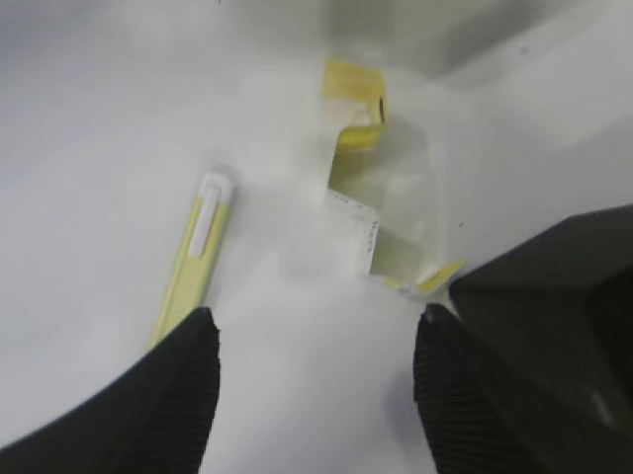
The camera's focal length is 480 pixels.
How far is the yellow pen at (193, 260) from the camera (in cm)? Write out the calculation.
Real size ~ 1.5 cm
Edges: (178, 256), (213, 267)
Size in the image = sqrt((213 - 178)**2 + (267 - 256)**2) = 37 px
Distance from the camera = focal length * real size / size in the image = 480 * 1.5 / 37 = 19.5 cm
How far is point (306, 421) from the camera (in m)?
0.214
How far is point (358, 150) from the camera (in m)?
0.229
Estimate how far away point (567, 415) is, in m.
0.073
